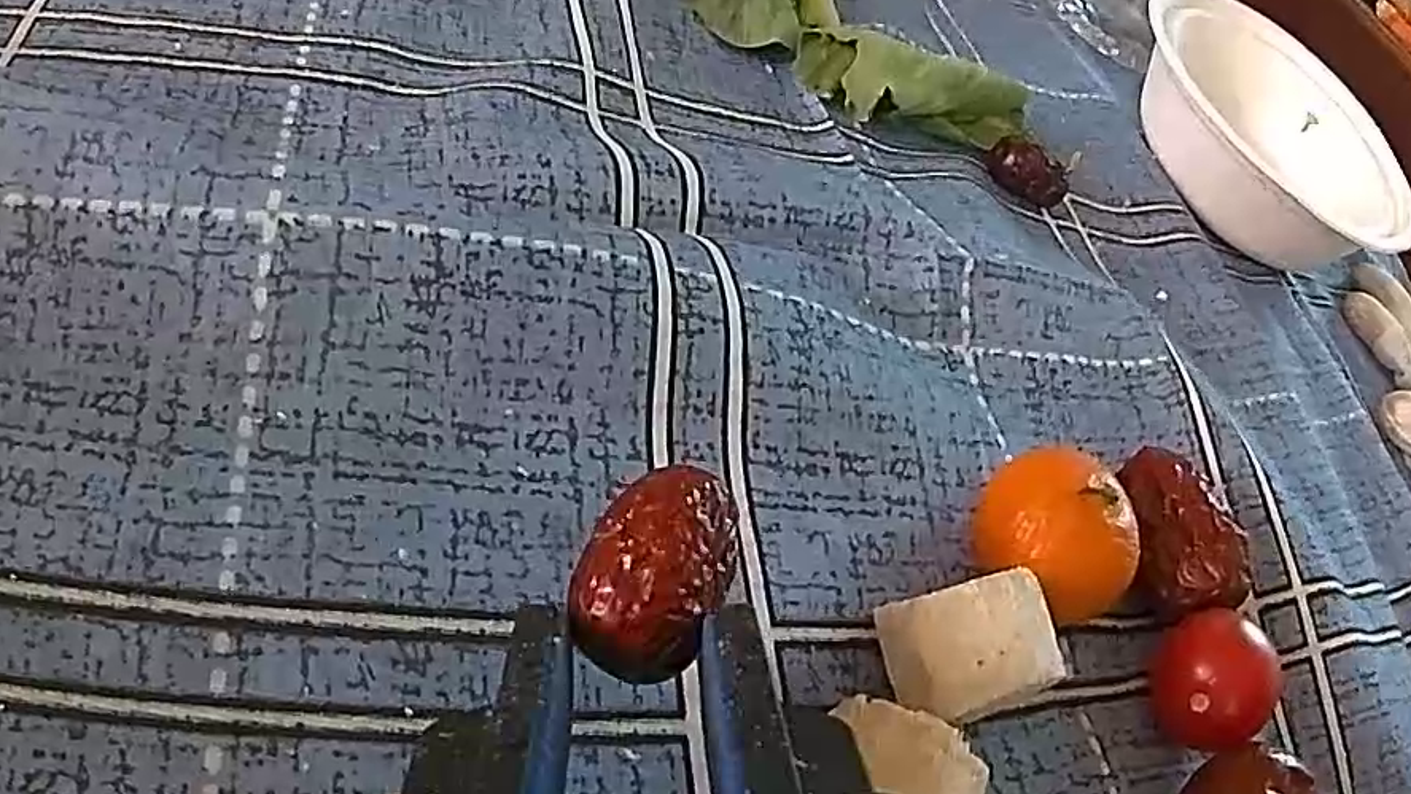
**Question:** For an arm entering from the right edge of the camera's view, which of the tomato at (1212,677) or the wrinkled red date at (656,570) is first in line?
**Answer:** The tomato

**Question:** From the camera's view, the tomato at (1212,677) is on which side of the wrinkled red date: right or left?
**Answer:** Right

